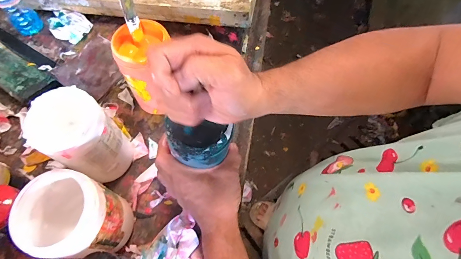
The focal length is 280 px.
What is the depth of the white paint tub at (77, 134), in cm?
44.1
